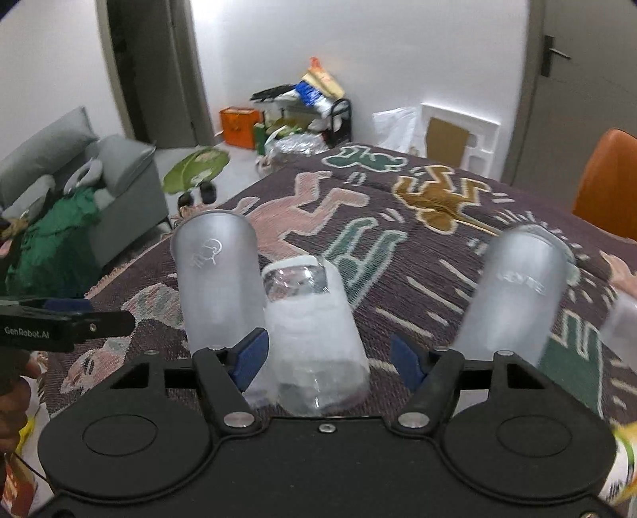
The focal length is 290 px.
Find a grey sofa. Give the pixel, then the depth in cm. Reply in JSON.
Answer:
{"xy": [126, 166], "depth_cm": 118.3}

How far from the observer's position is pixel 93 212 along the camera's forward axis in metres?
1.071

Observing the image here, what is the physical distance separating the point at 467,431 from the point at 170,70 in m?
3.031

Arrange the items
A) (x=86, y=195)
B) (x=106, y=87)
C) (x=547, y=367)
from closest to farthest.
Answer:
(x=547, y=367) < (x=86, y=195) < (x=106, y=87)

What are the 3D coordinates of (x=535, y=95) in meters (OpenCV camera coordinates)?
(1.038, -0.830, 1.027)

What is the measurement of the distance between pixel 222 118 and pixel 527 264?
2.713m

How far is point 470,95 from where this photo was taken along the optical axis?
4.122 ft

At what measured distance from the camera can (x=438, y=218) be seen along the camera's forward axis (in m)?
0.341

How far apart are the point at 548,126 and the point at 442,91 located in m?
0.609

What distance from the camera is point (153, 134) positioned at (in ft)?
8.712

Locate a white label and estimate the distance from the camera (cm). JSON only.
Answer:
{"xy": [315, 323], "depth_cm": 18.1}

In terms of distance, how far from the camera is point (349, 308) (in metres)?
0.200

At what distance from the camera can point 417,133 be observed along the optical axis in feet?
4.838

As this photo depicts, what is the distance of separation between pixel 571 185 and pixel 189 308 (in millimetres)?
1766

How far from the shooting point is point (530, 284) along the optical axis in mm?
177

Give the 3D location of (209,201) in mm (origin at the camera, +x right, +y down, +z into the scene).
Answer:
(-766, -396, 1813)

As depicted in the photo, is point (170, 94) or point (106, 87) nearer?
point (106, 87)

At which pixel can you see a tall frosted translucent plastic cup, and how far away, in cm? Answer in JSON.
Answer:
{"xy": [217, 279], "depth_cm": 20.7}

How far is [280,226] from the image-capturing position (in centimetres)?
35.0

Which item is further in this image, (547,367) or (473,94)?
(473,94)
